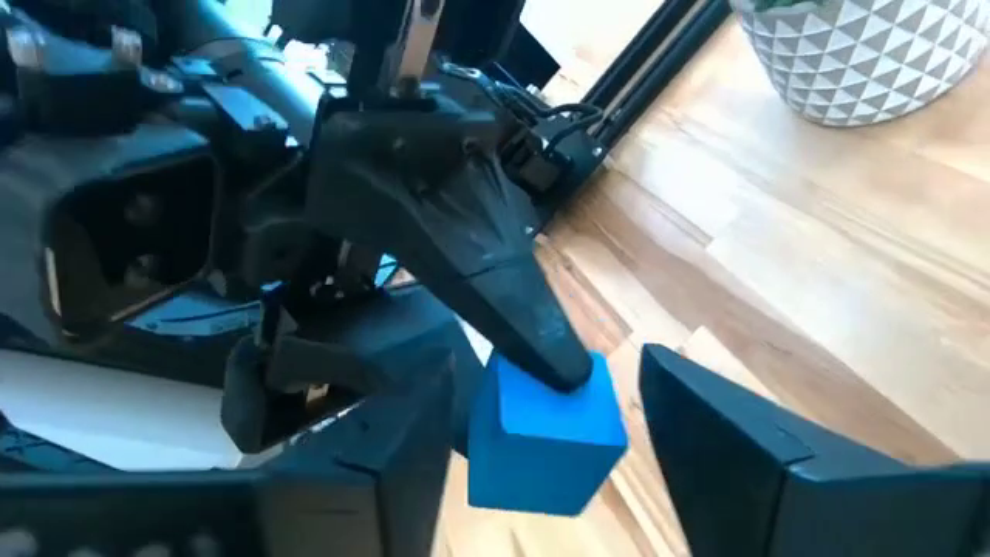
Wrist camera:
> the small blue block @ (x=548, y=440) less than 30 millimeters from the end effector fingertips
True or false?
True
